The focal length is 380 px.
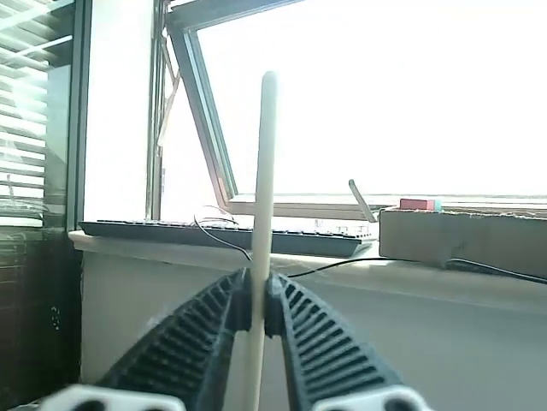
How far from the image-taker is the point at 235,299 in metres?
0.112

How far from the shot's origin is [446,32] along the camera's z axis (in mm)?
691

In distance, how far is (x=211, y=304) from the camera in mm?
106

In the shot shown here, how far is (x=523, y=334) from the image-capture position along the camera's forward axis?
14.15 inches

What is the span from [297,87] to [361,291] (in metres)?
0.535

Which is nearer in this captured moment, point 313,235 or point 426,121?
point 313,235

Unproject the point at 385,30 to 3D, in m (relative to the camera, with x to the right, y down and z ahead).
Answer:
(0.192, -0.332, 0.733)

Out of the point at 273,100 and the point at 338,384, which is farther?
the point at 273,100

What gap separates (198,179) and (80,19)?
0.406 meters

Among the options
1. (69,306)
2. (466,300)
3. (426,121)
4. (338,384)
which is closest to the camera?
(338,384)

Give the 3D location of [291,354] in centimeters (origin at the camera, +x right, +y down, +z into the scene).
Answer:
(0.2, 3.5, 9.0)

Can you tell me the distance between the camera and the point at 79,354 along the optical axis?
705 millimetres

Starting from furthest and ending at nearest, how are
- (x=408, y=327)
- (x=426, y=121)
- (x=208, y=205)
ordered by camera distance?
1. (x=208, y=205)
2. (x=426, y=121)
3. (x=408, y=327)

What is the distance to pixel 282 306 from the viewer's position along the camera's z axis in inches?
4.29

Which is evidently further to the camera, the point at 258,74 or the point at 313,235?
the point at 258,74

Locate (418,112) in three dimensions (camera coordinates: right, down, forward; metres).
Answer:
(0.262, -0.181, 0.750)

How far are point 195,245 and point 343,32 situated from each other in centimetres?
52.1

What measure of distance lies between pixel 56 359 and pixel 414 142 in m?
0.774

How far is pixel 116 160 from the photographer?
2.422 ft

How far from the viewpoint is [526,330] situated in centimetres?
35.8

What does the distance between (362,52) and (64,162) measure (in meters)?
0.585

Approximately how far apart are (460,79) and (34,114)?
729 millimetres

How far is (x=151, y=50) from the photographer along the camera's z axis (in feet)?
2.600
